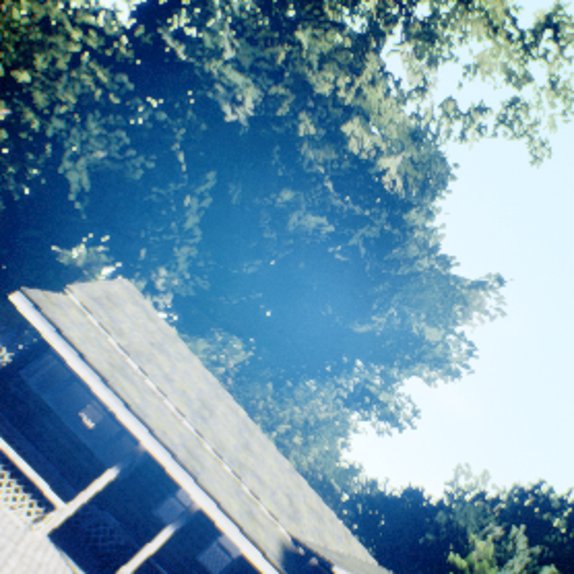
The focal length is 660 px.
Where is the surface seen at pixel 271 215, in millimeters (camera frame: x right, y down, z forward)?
(-700, -4929, 48091)

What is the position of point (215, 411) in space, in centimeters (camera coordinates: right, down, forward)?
(-231, 443, 2359)

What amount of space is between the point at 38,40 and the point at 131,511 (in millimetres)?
29576

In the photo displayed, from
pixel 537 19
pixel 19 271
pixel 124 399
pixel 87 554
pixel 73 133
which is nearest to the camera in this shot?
pixel 537 19

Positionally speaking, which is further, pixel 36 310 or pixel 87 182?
pixel 87 182

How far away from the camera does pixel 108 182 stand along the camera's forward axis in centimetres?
4480

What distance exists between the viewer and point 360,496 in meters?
60.6

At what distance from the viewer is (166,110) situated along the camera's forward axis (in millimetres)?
45353

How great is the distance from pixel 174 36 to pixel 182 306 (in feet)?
69.2

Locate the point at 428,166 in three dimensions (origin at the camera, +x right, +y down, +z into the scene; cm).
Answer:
(1058, -873, 4772)

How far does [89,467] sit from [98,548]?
162 inches

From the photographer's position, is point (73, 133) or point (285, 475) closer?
point (285, 475)

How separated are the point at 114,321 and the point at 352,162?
31510 millimetres

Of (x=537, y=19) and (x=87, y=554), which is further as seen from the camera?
(x=87, y=554)

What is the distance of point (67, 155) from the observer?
40877 millimetres

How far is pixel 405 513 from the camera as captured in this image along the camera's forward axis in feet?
180

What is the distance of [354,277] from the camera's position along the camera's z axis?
53.9 meters

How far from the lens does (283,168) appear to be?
44344 millimetres

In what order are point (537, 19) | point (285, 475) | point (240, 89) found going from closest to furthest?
point (537, 19) → point (285, 475) → point (240, 89)

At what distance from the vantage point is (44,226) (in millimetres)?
60795

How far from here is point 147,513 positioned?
2090 cm

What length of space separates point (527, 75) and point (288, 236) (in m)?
29.0

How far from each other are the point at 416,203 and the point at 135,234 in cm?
2045
